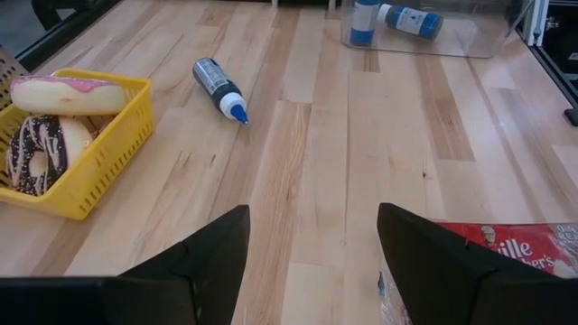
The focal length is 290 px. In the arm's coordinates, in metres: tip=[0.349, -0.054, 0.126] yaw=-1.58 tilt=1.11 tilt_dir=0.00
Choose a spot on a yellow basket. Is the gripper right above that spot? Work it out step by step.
Yellow basket: at (99, 154)
Going straight down, the gripper lands at: (307, 322)
Error right in the image ≈ -0.180 m
Error up in the image ≈ 0.120 m
Image right, in the arm's axes = (cos(yaw), sin(yaw)) = (cos(-1.58), sin(-1.58)) = (-0.009, -1.000)
Image up, in the arm's axes = (-sin(yaw), cos(yaw)) = (1.000, -0.009)
Move = error right × image right + error up × image up = -0.180 × (-0.009, -1.000) + 0.120 × (1.000, -0.009) = (0.122, 0.179) m
Target = tip + move = (0.349, -0.054) + (0.122, 0.179) = (0.471, 0.125) m
Distance to move = √(0.122² + 0.179²) = 0.217 m
Lined up (within 0.02 m)? 0.217 ≥ 0.02, so no
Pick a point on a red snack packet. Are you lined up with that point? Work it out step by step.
Red snack packet: at (515, 248)
Going straight down, the gripper lands at: (307, 322)
Error right in the image ≈ 0.164 m
Error up in the image ≈ 0.048 m
Image right, in the arm's axes = (cos(yaw), sin(yaw)) = (cos(-1.58), sin(-1.58)) = (-0.009, -1.000)
Image up, in the arm's axes = (-sin(yaw), cos(yaw)) = (1.000, -0.009)
Move = error right × image right + error up × image up = 0.164 × (-0.009, -1.000) + 0.048 × (1.000, -0.009) = (0.047, -0.164) m
Target = tip + move = (0.349, -0.054) + (0.047, -0.164) = (0.396, -0.218) m
Distance to move = √(0.047² + (-0.164)²) = 0.171 m
Lined up (within 0.02 m)? 0.171 ≥ 0.02, so no
